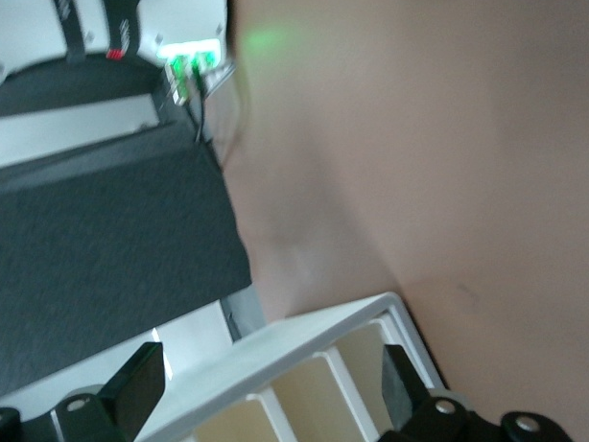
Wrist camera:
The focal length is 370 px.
**Question:** distance camera pixel (385, 92)
(Unit: cm) Round it. Format: JSON
**Answer:** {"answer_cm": 30}

**Question:** Has the cabinet at (303, 343) got more than 77 cm of space between it and the camera? Format: JSON
**Answer:** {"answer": false}

**Question:** What's the distance to pixel (373, 110) from the camera position? (Unit: cm) Round it. Format: JSON
**Answer:** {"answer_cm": 32}

**Question:** Can you estimate how far the cabinet at (303, 343) is from pixel (373, 110)? (Unit: cm) Round it. Format: JSON
**Answer:** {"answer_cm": 21}

**Question:** What's the depth to pixel (343, 173)? (Unit: cm) Round it. Format: JSON
**Answer:** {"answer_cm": 38}

